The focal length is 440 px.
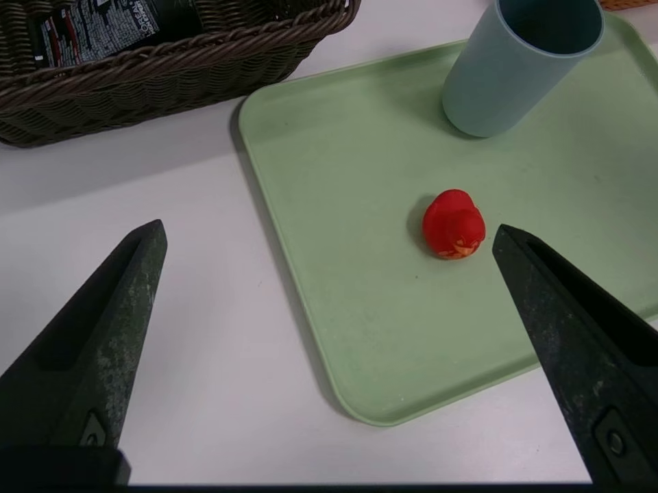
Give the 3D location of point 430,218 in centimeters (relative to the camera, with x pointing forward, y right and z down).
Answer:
(32.6, 7.2, -2.0)

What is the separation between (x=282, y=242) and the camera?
0.31m

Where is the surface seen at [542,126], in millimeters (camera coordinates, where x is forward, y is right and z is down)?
(394, 182, -103)

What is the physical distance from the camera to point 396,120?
37.4 centimetres

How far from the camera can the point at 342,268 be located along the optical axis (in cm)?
32.3

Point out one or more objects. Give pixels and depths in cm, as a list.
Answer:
- cup [517, 65]: 29.2 cm
- toy [454, 224]: 30.7 cm

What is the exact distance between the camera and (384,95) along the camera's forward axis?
0.38m

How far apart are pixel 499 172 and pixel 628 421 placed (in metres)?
0.32

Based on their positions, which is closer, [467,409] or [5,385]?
[5,385]

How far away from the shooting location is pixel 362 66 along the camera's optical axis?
0.37 m

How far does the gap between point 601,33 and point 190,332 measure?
325 mm

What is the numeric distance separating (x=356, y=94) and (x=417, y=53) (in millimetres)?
67

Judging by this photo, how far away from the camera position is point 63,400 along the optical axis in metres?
0.07

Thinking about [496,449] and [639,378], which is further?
[496,449]

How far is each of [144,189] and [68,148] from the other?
70mm

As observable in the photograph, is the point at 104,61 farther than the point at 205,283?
No

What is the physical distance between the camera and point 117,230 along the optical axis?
30.9cm

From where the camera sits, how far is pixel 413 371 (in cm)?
30.6
